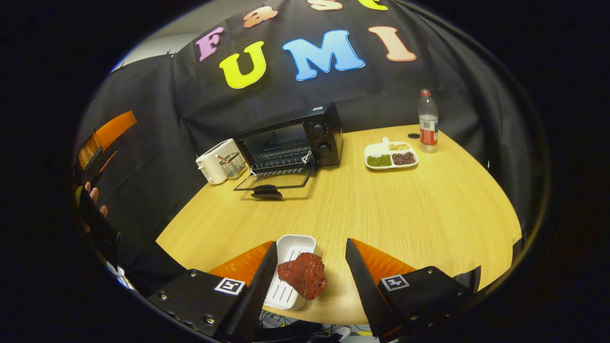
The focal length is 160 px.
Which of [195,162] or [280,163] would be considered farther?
[195,162]

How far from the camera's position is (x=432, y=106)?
29.4cm

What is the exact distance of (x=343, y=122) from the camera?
2.247ft

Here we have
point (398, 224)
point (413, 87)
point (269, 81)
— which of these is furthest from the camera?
point (269, 81)

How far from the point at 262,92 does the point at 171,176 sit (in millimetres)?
890

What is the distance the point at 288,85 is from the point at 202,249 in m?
0.799

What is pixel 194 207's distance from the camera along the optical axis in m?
0.553

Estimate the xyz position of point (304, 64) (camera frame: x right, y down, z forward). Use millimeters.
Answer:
(-5, -555, 578)

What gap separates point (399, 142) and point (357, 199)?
278 mm

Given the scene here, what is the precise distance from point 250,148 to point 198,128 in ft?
2.121

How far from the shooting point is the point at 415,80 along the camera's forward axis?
472 millimetres

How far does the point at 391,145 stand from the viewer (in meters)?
0.442

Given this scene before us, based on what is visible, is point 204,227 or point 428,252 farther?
point 204,227

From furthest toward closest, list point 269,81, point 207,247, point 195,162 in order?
point 195,162, point 269,81, point 207,247

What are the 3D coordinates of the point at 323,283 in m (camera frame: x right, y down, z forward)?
(0.020, 0.144, 0.139)

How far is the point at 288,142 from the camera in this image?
24.44 inches

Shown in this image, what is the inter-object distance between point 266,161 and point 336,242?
0.428 meters

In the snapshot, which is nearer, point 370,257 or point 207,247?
point 370,257

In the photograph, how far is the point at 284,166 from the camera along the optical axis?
19.51 inches

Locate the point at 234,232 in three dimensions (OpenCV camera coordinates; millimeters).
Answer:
(-183, 175, 355)

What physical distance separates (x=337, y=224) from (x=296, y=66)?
740 millimetres

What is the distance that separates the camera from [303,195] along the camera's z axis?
411 mm

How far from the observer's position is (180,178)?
908 millimetres
